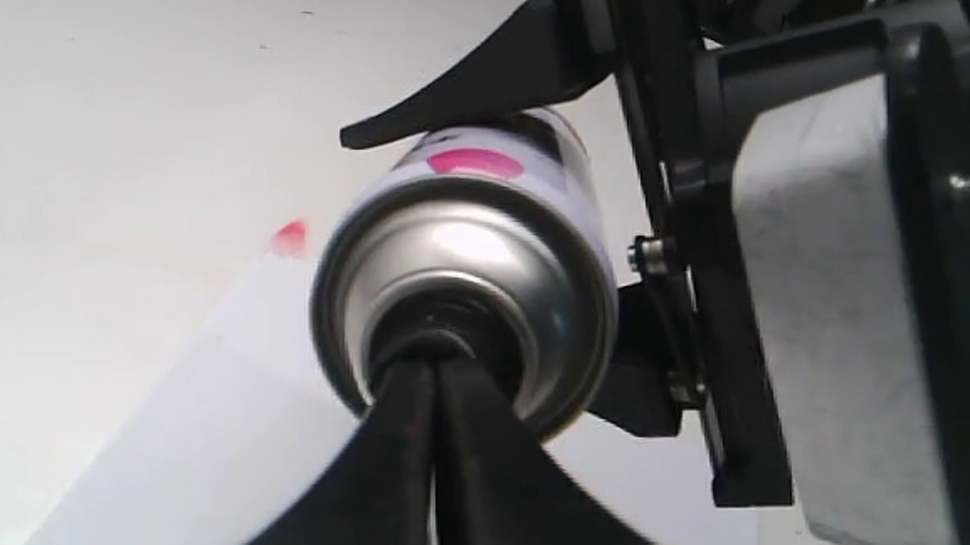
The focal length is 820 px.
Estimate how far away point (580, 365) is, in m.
0.145
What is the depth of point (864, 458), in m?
0.122
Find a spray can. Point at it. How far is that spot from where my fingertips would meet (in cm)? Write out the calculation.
Where the fingertips would meet: pixel (440, 454), depth ~ 12.0 cm
Spray can: pixel (466, 286), depth ~ 13.6 cm
Forward = object depth - fingertip depth = 13.6 - 12.0 = 1.6 cm
Right of the fingertips ~ 0.5 cm
Down from the fingertips ~ -2.3 cm
Distance = sqrt(forward**2 + right**2 + down**2) = sqrt(1.6**2 + 0.5**2 + (-2.3)**2) = 2.8 cm
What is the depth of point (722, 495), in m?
0.200
